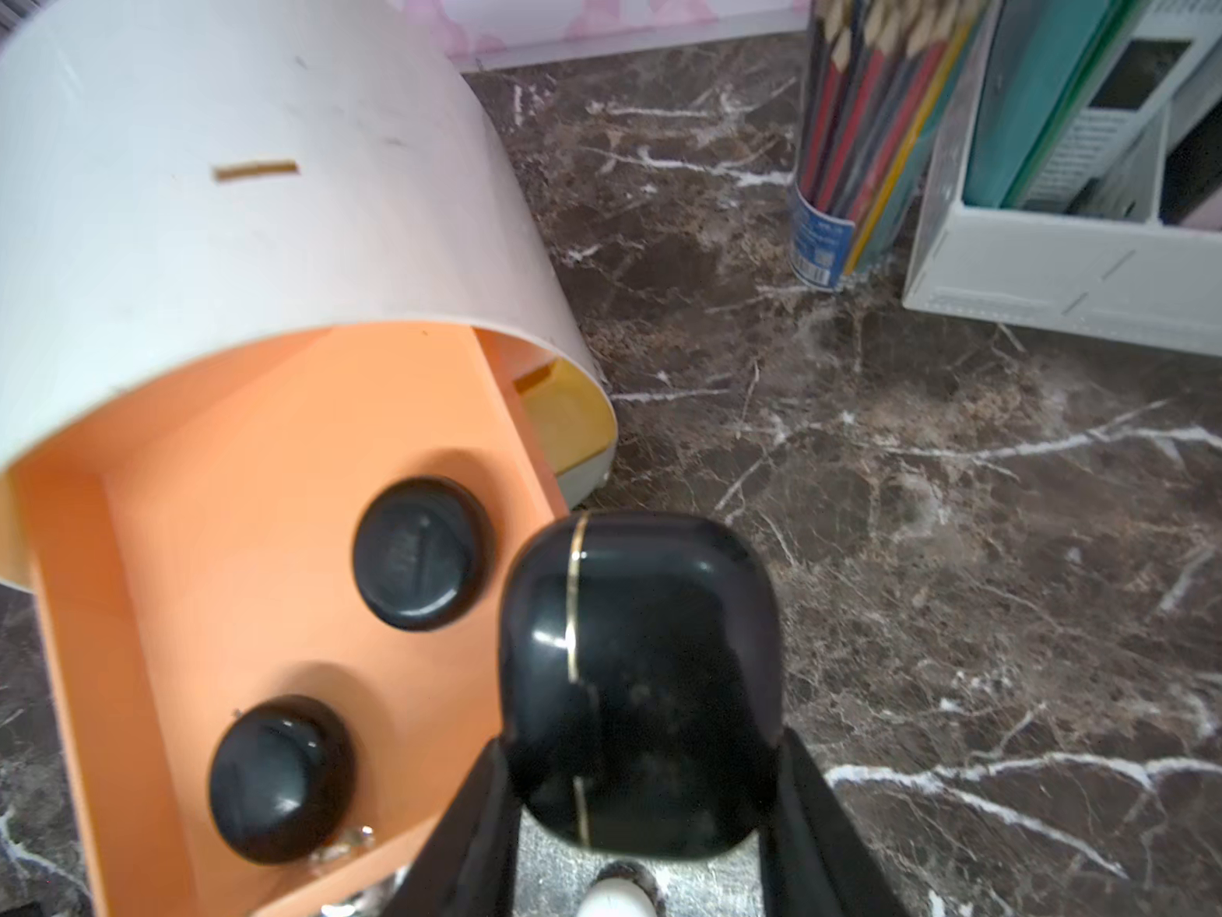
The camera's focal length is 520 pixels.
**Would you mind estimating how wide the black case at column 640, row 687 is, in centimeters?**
4.1 centimeters or so.

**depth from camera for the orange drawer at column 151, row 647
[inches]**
It's about 8.2 inches away.

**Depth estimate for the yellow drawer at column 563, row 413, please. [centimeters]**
22.2 centimeters, roughly.

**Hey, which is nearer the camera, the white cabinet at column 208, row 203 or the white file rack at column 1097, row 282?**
The white cabinet.

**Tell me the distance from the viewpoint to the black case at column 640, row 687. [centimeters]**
Close to 7.3 centimeters.

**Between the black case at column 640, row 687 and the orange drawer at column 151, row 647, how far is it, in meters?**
About 0.238 meters, straight-line.

